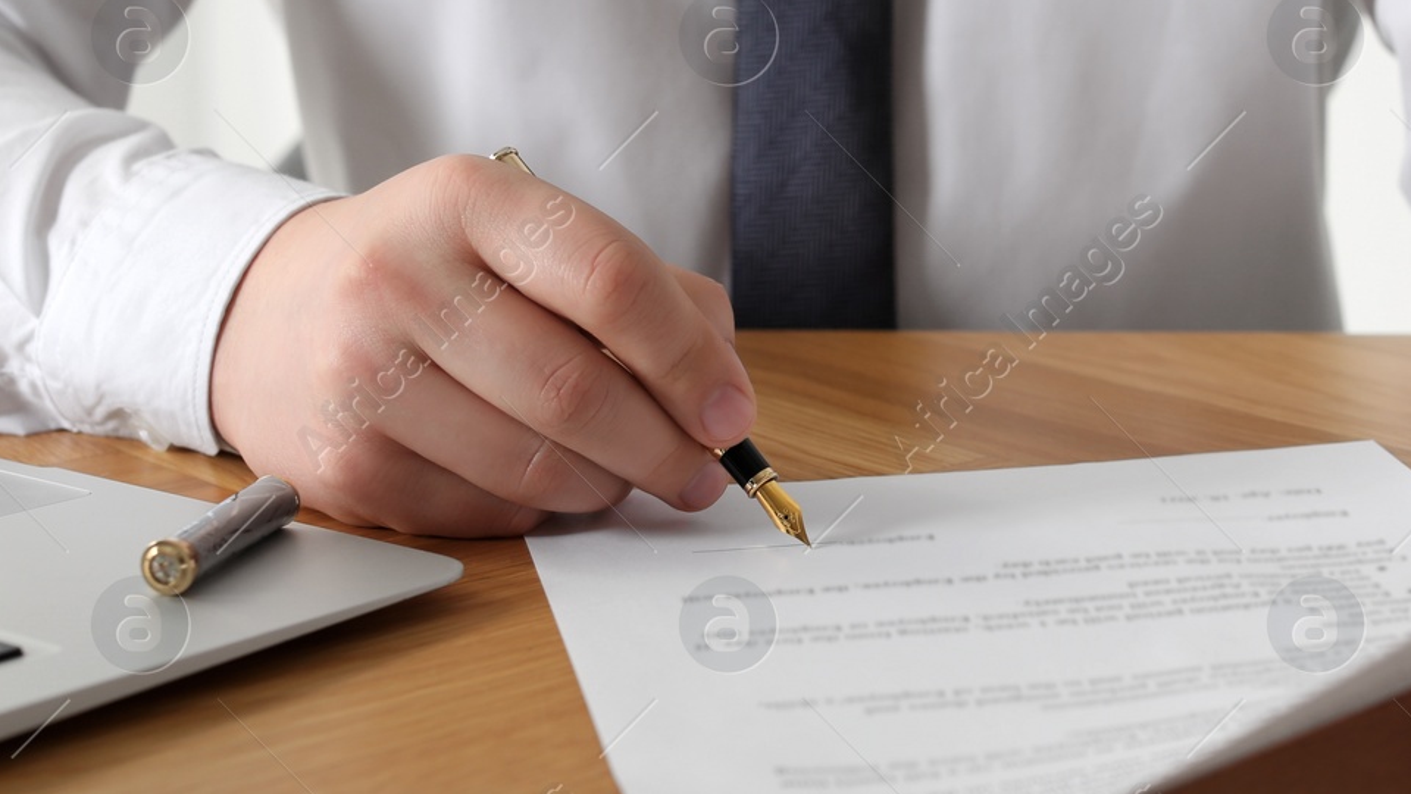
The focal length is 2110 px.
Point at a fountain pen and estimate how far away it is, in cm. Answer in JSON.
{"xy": [737, 453], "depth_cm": 42.7}
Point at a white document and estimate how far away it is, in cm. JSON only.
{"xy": [1031, 644], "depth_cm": 35.4}
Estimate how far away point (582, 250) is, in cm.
40.7
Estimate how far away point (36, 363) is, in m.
0.487
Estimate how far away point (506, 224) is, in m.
0.413
